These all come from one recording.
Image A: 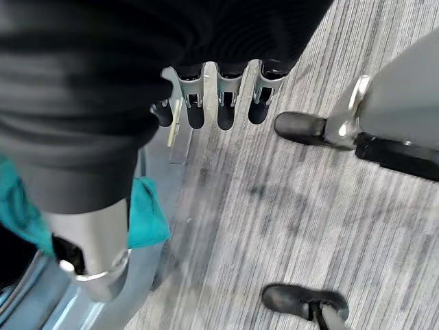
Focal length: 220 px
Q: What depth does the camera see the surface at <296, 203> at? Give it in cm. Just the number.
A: 50.7
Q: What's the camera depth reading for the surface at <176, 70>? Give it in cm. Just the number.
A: 13.6
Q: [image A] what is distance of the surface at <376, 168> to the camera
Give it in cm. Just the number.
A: 48.8
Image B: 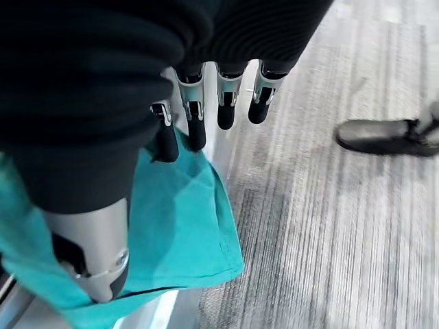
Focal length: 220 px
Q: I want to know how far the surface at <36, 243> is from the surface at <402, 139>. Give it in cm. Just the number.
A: 51.6
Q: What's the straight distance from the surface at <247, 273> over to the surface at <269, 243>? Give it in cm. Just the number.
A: 6.1
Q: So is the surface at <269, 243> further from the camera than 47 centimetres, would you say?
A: No
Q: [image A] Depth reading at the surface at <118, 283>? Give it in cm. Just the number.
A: 10.1
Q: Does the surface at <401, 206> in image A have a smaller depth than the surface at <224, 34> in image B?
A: No
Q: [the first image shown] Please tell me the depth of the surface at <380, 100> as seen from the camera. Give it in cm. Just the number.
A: 21.1
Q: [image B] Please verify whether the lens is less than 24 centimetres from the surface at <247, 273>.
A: No
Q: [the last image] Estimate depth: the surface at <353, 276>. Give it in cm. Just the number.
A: 34.5
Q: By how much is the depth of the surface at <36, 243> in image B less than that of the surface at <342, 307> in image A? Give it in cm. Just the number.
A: 39.1
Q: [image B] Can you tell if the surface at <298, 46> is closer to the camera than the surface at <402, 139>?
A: Yes
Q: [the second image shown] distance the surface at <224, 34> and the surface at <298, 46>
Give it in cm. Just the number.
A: 3.3
